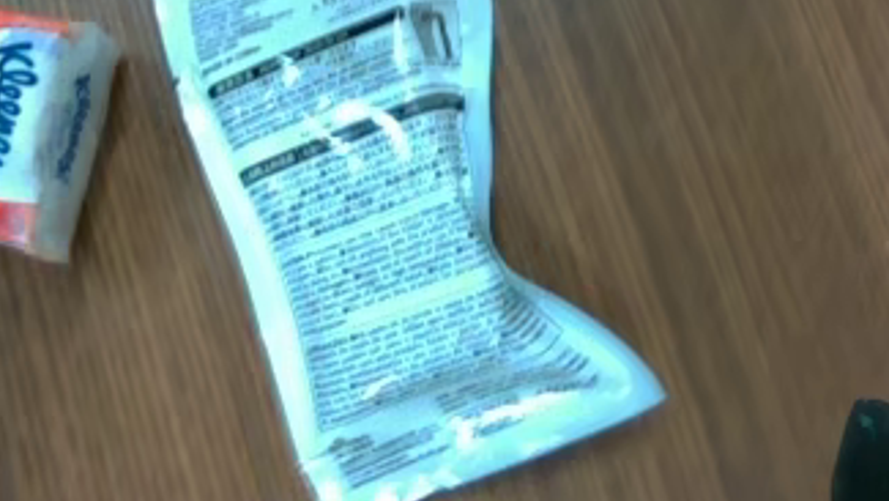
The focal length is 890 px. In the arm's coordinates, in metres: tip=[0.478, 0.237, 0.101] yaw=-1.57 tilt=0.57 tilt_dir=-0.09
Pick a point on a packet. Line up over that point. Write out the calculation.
Packet: at (447, 376)
Going straight down, the gripper lands at: (385, 349)
Offset right in the picture ≈ 0.013 m
Offset up in the picture ≈ -0.006 m
Picture right, in the arm's axes = (cos(yaw), sin(yaw)) = (cos(-1.57), sin(-1.57)) = (0.001, -1.000)
Picture up, in the arm's axes = (-sin(yaw), cos(yaw)) = (1.000, 0.001)
Move = offset right * picture right + offset up * picture up = 0.013 * (0.001, -1.000) + (-0.006) * (1.000, 0.001) = (-0.006, -0.013) m
Goal = tip + move = (0.478, 0.237) + (-0.006, -0.013) = (0.472, 0.224) m
Length of the move = sqrt((-0.006)^2 + (-0.013)^2) = 0.014 m
Lined up before moving (within 0.02 m)? 0.014 < 0.02, so yes
